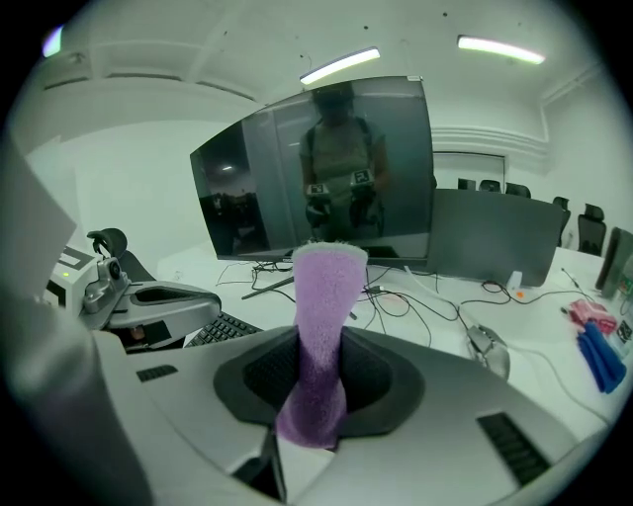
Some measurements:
Prompt: What's the range from the camera to the surface at 248,194? [cm]
Response: I'd estimate 32.9 cm.

Prompt: closest to cam between the surface at 348,263 and the surface at 186,276?
Response: the surface at 348,263

Prompt: Need the farther of the surface at 334,383 and the surface at 308,137 from the camera.
Response: The surface at 308,137 is further.

Prompt: Determine whether the surface at 196,272 is located at a distance greater than 40 cm from the camera.
Response: Yes

Prompt: What is the distance between the camera and the surface at 454,257? [cm]
Response: That's 33.1 cm.

Prompt: If you measured straight from the surface at 248,194 to the surface at 334,383 with a ruler, what would you get? [cm]
Response: That's roughly 38.7 cm.

